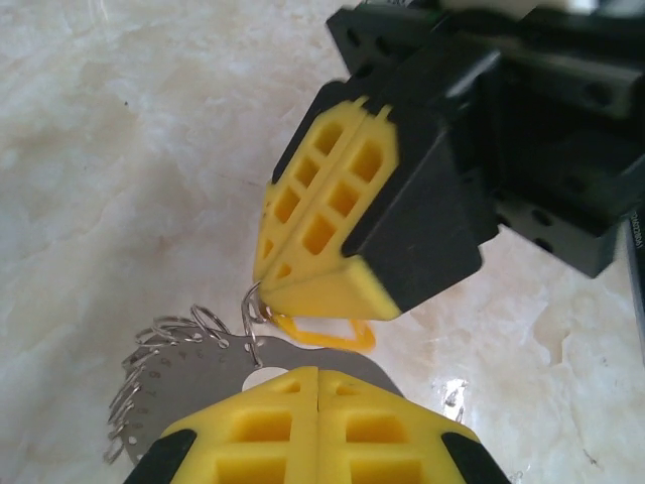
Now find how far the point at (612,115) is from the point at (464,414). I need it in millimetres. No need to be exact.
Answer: My estimate is 215 mm.
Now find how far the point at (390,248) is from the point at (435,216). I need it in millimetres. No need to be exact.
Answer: My estimate is 15 mm.
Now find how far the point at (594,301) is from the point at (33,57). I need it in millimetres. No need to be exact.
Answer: My estimate is 502 mm.
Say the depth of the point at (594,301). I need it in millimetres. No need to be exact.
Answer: That's 309 mm.
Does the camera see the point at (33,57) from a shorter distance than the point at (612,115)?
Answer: nope
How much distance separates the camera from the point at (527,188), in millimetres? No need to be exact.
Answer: Roughly 112 mm.
